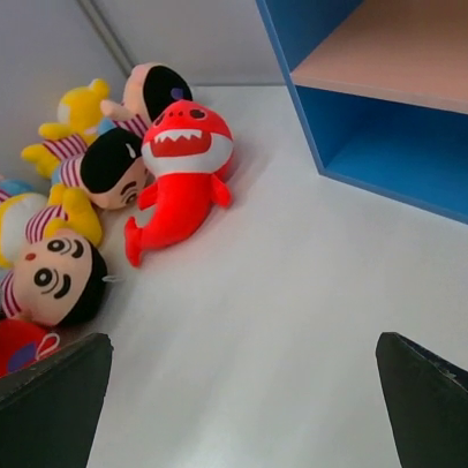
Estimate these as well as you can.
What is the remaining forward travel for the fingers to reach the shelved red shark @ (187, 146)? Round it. About 40cm
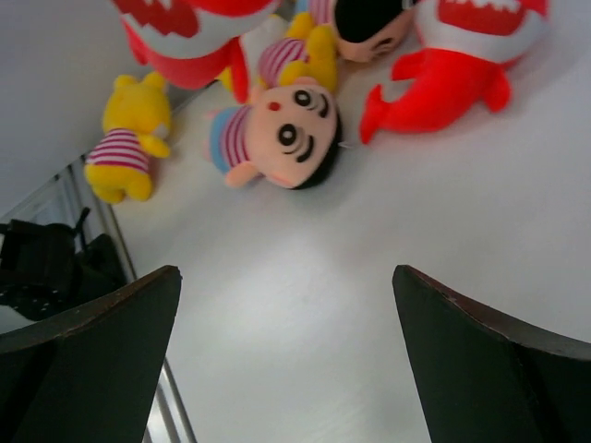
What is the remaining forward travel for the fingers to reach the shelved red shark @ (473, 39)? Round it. About 27cm
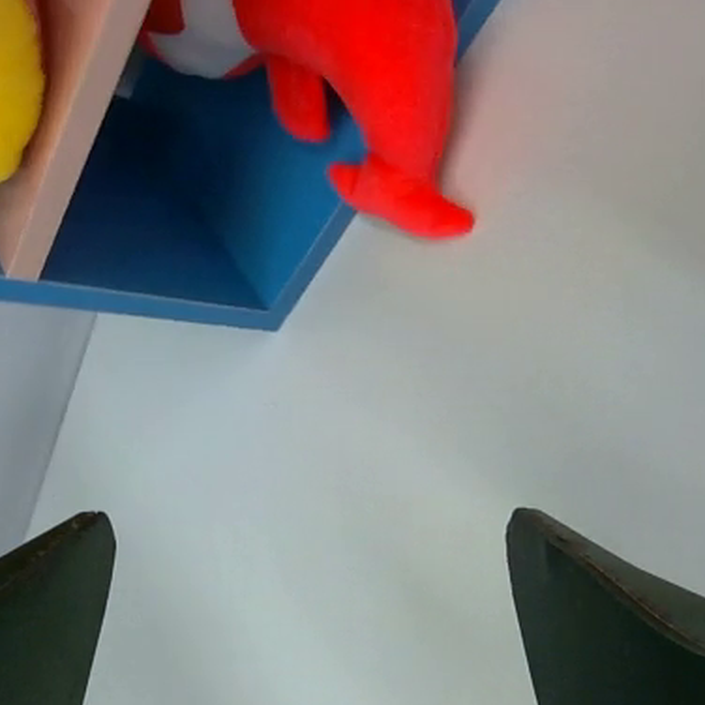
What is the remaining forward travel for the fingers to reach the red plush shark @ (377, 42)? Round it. About 18cm
